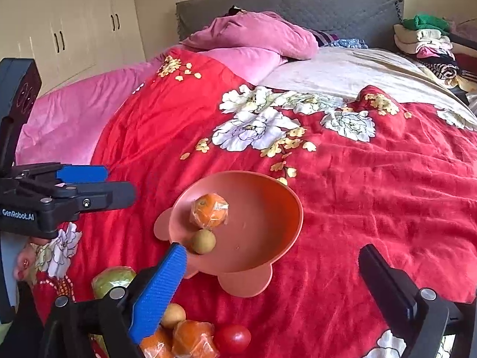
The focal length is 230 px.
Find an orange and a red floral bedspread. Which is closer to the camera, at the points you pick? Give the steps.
Orange: pixel (210, 209), depth: about 23.8 cm
Red floral bedspread: pixel (407, 177), depth: about 26.5 cm
Compare the depths: 23.8 < 26.5
Closer: orange
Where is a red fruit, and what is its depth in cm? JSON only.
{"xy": [232, 338], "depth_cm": 14.5}
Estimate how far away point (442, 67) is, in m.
1.010
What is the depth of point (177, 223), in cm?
24.4
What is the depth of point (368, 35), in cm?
148.5
